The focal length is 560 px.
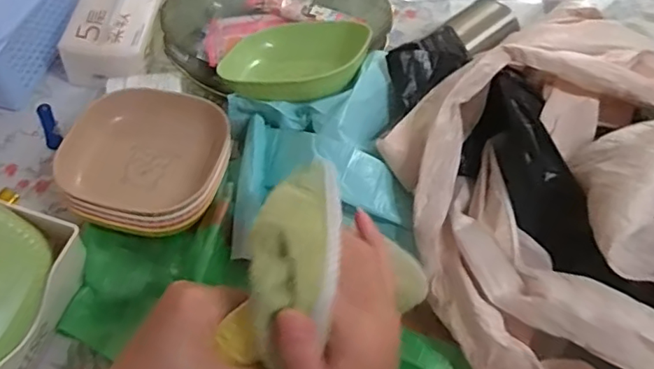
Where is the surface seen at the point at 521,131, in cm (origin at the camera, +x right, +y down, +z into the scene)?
(14.5, -4.2, 45.0)

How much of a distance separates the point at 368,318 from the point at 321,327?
32 millimetres

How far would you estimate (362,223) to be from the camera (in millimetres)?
371

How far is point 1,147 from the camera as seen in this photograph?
532 millimetres

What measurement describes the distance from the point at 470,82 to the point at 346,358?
26.0cm

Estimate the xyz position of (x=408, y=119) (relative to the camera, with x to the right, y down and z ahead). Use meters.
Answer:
(0.067, -0.057, 0.490)

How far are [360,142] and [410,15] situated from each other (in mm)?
253

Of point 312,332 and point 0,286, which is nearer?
point 312,332

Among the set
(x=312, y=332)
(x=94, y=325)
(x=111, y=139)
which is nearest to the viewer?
(x=312, y=332)

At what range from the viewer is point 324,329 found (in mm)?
301

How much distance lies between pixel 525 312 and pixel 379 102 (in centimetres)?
20.6

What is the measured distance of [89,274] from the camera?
0.46 metres

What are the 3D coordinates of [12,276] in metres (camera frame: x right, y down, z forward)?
(-0.238, 0.070, 0.397)

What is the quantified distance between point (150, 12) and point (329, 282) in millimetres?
401

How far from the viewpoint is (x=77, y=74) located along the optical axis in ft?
1.86

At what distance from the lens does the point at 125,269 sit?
0.46 meters

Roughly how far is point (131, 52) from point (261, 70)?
0.13 meters

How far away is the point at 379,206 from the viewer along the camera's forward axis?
484mm

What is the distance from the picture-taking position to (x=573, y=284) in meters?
0.43

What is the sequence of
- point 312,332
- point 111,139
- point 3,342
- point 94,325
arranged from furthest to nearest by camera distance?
point 111,139 → point 94,325 → point 3,342 → point 312,332

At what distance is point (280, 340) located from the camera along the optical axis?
0.970 ft

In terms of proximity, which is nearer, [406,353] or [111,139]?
[406,353]
